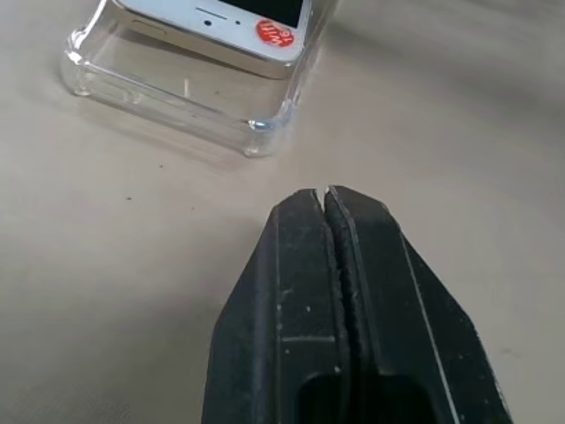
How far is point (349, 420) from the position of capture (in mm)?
63

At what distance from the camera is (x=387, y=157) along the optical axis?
0.144 m

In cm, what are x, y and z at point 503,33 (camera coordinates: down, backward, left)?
(-6.4, -19.0, -7.8)

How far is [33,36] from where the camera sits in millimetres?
138

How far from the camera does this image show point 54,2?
0.482 feet

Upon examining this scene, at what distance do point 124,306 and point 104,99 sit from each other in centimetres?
5.5

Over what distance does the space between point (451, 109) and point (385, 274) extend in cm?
10.8

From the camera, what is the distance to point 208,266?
0.111 meters

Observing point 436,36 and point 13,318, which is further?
point 436,36

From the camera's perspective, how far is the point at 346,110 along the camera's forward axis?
0.492 ft

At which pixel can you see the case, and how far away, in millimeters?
(177, 94), 137 millimeters

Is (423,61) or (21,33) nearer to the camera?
(21,33)

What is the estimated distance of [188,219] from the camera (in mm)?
117

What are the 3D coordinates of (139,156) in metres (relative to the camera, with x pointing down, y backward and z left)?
(-0.013, -0.124, 0.033)

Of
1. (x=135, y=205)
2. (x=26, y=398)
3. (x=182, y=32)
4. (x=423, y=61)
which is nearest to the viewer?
(x=26, y=398)

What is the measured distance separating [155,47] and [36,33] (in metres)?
0.031

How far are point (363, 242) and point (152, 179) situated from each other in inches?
2.52

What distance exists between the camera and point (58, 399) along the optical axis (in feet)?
0.303
